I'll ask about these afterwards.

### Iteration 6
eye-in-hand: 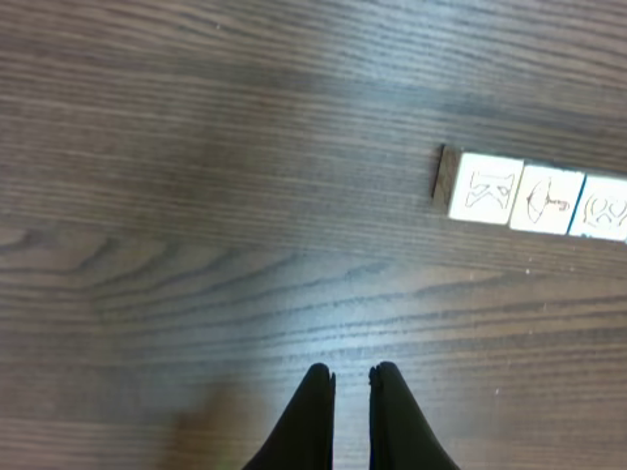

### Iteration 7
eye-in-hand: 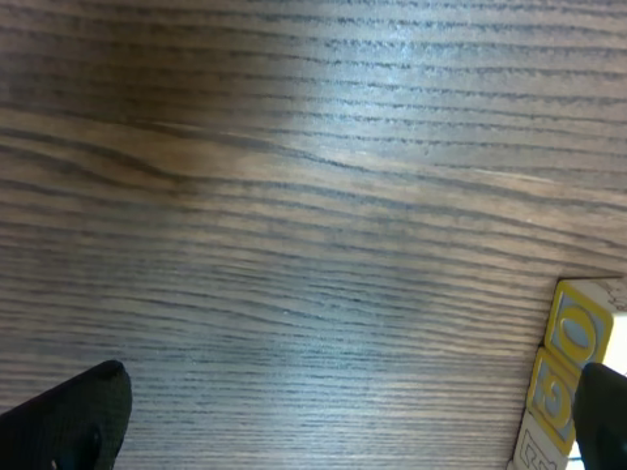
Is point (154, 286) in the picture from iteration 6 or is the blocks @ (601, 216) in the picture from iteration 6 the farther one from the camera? Point (154, 286) in the picture from iteration 6.
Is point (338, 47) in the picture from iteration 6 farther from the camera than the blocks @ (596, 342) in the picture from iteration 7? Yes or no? Yes.
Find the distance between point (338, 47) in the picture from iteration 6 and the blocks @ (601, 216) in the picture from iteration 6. 14.5 centimetres.
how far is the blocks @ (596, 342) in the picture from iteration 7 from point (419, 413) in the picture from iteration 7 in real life 7.2 centimetres.
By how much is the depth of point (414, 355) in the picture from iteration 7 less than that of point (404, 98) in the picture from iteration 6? 4.0 centimetres.
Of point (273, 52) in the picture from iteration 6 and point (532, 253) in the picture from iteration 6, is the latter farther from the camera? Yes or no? Yes.
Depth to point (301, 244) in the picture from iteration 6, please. 22.5 centimetres.
